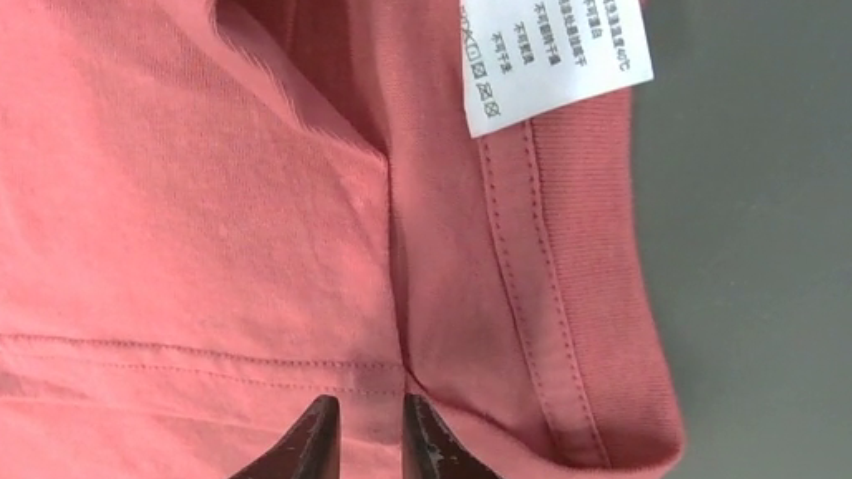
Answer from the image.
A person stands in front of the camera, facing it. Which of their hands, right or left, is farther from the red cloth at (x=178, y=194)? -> left
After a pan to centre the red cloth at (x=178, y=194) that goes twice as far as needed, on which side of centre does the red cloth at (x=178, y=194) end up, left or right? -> right
